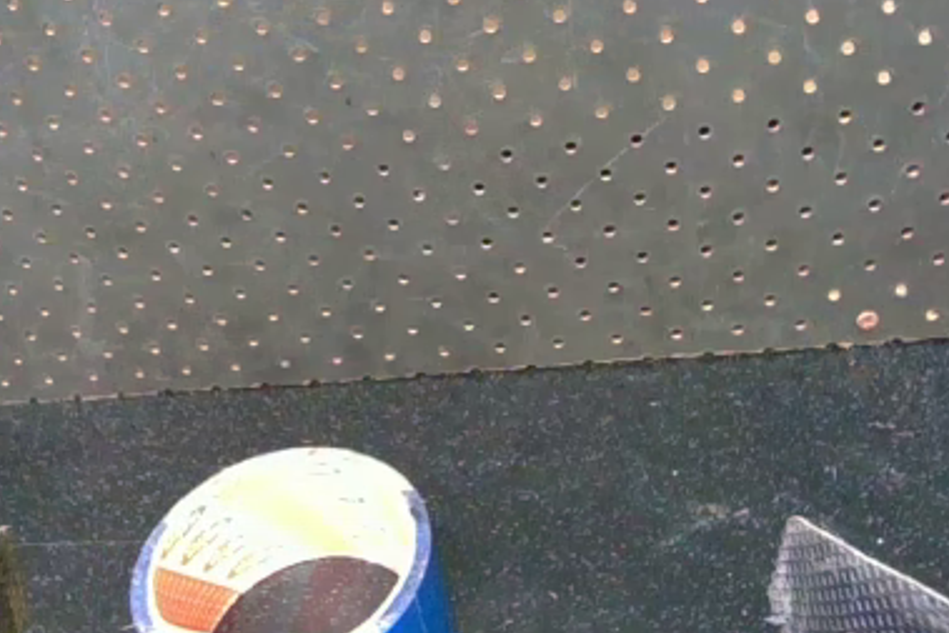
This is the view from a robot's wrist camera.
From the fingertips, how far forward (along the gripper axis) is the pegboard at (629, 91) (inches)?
Roughly 9 inches ahead of the tips.
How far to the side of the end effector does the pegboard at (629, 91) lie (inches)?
About 3 inches right.
